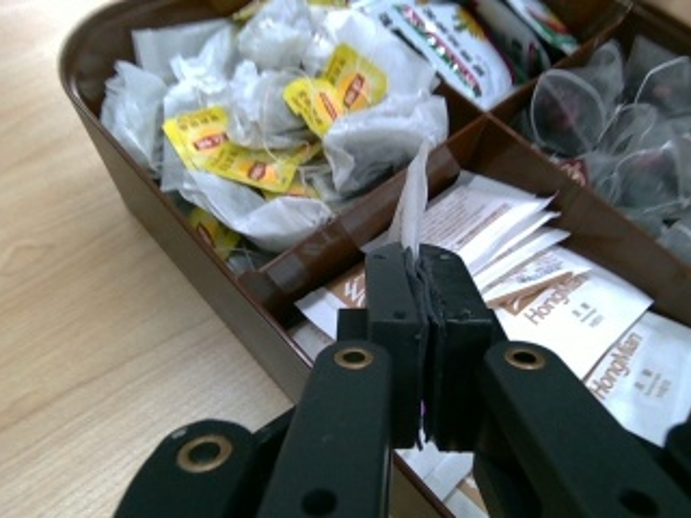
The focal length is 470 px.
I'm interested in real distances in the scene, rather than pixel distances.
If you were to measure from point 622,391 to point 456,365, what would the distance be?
0.11m

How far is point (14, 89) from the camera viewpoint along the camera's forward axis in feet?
0.80

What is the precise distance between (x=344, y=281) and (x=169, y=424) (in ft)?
0.27

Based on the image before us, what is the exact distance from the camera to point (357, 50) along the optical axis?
201 mm

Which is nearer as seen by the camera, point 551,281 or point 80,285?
point 551,281

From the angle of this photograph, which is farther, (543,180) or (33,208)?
(33,208)

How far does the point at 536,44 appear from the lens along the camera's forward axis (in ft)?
0.75

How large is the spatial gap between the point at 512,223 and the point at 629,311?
2.08 inches

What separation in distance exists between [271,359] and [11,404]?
0.314ft

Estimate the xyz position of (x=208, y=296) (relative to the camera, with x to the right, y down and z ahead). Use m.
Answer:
(-0.052, 0.014, 0.182)

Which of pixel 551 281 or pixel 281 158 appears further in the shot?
pixel 281 158

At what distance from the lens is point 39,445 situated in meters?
0.16

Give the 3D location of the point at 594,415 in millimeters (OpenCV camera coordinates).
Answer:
(32, 20, 58)

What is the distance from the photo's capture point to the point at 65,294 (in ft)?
0.63

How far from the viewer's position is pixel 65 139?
0.23 meters

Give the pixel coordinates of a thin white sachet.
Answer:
(409, 199)

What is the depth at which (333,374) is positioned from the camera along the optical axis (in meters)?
0.07

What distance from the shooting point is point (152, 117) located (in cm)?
19.1
